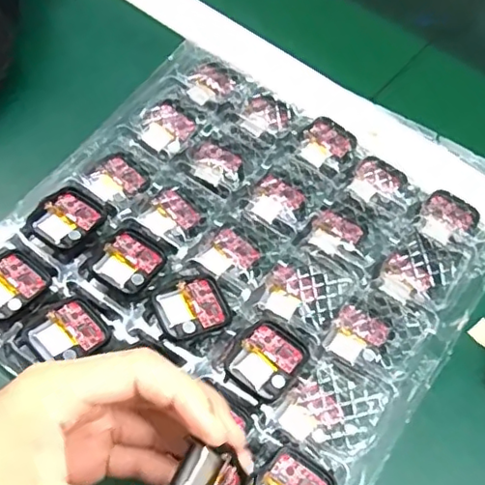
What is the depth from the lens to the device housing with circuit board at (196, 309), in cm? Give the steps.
Edge pixels: (159, 323), (222, 295)
Physical span across the view: about 4.1 cm
Span in pixels = sqrt((222 - 159)^2 + (323 - 295)^2) = 69 px
Focal length: about 570 px
Depth = focal length * physical span / span in pixels = 570 * 4.1 / 69 = 33.9 cm
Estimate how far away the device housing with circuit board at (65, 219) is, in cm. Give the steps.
Edge pixels: (87, 195), (46, 251)
Physical span across the view: about 4.4 cm
Span in pixels = sqrt((87 - 46)^2 + (251 - 195)^2) = 69 px
Depth = focal length * physical span / span in pixels = 570 * 4.4 / 69 = 36.3 cm
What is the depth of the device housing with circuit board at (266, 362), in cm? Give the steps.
Edge pixels: (286, 330), (244, 390)
Physical span across the view: about 4.2 cm
Span in pixels = sqrt((286 - 244)^2 + (390 - 330)^2) = 73 px
Depth = focal length * physical span / span in pixels = 570 * 4.2 / 73 = 32.8 cm
